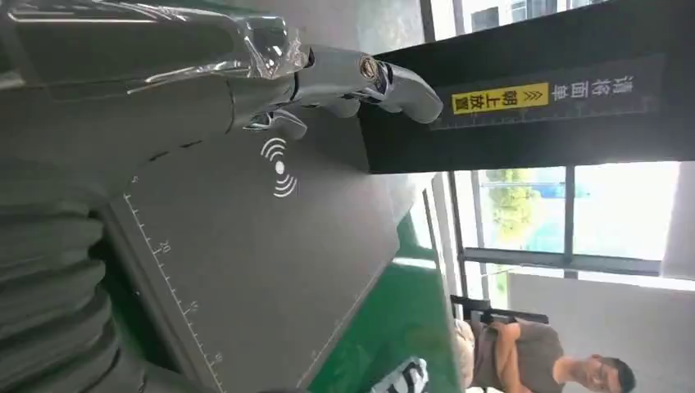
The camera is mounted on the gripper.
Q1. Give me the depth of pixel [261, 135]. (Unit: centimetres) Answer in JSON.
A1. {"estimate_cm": 32.1}

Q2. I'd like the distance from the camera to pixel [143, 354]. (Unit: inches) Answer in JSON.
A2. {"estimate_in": 9.6}

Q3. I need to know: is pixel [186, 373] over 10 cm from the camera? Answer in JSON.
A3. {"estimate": true}

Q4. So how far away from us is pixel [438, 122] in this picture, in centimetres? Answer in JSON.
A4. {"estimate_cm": 41.3}

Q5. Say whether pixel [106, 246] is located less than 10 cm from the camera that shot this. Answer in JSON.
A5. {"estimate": false}

